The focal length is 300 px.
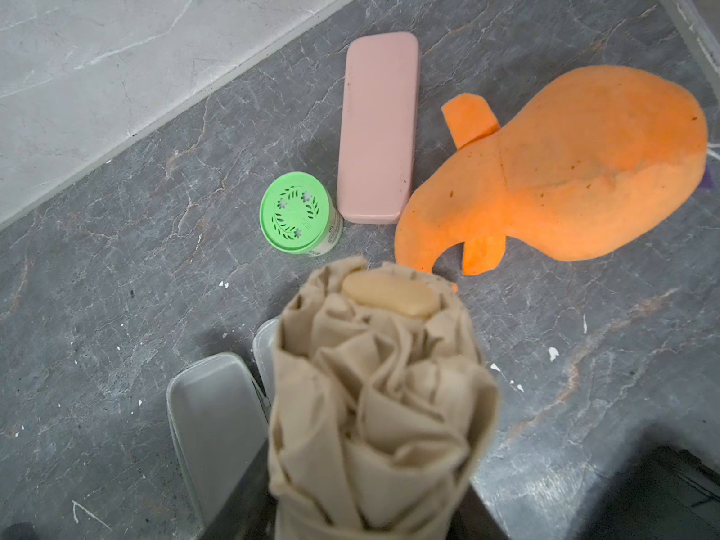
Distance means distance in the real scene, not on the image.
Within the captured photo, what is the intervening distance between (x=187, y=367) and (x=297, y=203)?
0.23 m

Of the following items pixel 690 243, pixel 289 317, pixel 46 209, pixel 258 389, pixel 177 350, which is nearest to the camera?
pixel 289 317

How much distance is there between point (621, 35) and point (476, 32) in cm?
11.9

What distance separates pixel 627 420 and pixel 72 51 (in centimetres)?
58.2

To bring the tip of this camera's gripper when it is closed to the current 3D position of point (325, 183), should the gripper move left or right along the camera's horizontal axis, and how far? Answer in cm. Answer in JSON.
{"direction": "left", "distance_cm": 3.7}

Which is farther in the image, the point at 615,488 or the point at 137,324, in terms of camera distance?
the point at 137,324

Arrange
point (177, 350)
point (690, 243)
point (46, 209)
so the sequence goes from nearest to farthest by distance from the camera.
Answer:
point (690, 243) → point (177, 350) → point (46, 209)

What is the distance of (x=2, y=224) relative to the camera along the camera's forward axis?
16.91 inches

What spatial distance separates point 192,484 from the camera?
332mm

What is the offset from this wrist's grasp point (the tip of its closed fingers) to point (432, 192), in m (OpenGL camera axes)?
(0.056, 0.108, -0.143)

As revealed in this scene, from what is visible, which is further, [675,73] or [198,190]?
[198,190]

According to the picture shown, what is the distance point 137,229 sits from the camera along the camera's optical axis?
0.37 metres

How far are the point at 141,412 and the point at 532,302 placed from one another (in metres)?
0.43

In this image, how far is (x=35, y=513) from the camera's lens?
384 mm

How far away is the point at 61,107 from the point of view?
33.4 centimetres

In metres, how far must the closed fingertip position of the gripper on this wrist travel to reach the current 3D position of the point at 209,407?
0.30

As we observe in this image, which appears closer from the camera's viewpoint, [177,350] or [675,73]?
[675,73]

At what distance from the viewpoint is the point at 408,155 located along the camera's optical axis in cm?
26.2

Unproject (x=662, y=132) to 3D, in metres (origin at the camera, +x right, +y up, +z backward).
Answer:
(0.172, 0.073, -0.172)

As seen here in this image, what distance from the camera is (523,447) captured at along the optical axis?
25.7 cm

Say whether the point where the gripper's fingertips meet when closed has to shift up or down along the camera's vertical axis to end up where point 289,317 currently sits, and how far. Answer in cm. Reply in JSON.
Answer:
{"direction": "up", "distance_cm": 3.9}

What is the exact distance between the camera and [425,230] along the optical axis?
0.24 metres

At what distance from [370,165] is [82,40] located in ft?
0.97

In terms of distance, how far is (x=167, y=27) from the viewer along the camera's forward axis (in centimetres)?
30.2

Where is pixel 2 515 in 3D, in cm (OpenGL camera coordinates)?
(-47.3, -30.4, -39.7)

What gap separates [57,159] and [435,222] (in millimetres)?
484

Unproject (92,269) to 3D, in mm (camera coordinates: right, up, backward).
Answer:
(-341, 1, -383)
